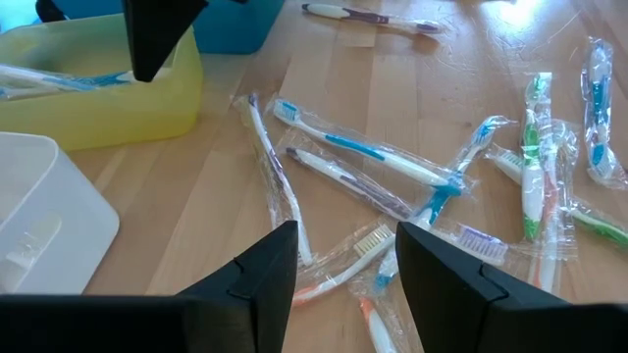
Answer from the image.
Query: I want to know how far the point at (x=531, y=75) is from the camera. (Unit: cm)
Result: ~32.0cm
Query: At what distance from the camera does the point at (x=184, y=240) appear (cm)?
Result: ~24.1cm
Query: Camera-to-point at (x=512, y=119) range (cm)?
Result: ~28.7cm
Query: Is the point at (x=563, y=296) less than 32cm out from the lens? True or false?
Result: True
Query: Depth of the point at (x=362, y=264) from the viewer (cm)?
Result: ~21.1cm
